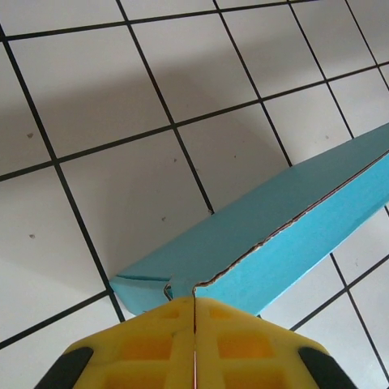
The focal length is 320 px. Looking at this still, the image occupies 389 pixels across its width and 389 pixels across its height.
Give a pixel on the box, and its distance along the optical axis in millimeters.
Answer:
[320, 220], 139 millimeters

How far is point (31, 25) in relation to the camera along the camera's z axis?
0.243m

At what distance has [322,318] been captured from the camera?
0.289 meters

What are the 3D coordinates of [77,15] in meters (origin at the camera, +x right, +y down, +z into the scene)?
(-0.096, -0.147, 0.260)

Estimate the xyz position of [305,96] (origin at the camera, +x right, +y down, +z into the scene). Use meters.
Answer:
(0.118, -0.104, 0.343)

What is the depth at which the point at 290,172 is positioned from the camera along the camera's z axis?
27.1 centimetres

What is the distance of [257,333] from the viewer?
0.070 meters

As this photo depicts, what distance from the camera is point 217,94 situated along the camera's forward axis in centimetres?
29.8

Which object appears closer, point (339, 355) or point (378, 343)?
point (339, 355)

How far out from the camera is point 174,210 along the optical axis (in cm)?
25.7

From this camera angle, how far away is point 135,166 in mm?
252

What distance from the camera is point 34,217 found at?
0.216m

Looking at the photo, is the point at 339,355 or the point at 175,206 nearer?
the point at 175,206

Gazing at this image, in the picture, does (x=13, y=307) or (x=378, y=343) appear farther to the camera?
(x=378, y=343)

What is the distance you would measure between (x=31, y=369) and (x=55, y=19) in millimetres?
256

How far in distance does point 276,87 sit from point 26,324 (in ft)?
0.983

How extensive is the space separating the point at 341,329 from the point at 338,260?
0.208 ft

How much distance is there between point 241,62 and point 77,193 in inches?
8.07
